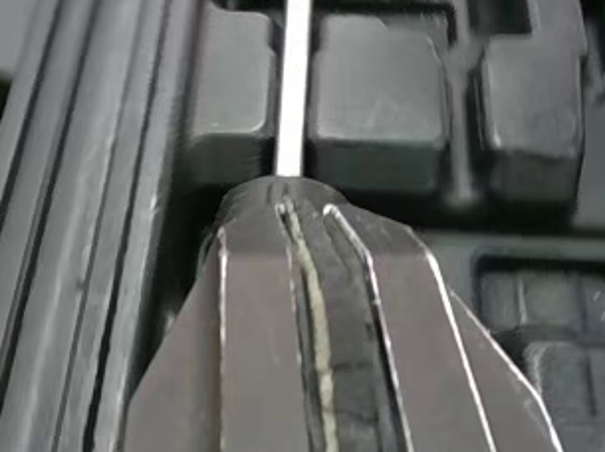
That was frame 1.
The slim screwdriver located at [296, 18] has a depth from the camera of 0.14 m.
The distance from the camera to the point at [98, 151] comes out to 0.11 m.
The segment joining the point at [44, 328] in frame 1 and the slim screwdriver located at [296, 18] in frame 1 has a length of 0.07 m.
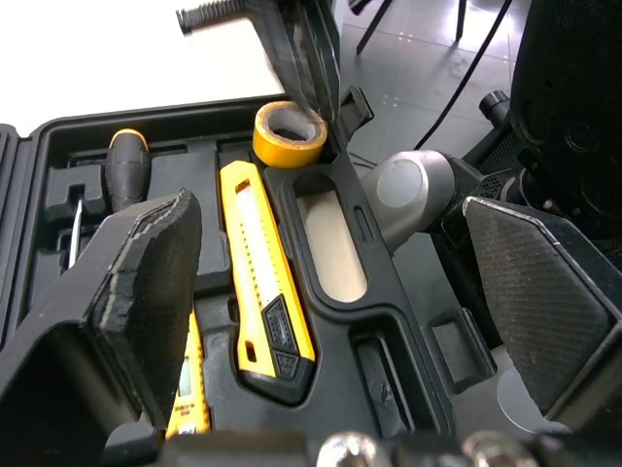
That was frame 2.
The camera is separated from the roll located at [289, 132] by 0.25 m.
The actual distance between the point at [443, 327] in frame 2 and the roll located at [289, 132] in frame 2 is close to 0.15 m.
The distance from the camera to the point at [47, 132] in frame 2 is 0.24 m.
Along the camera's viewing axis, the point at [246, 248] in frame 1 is 0.08 m out.
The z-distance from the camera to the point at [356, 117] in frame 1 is 0.12 m.
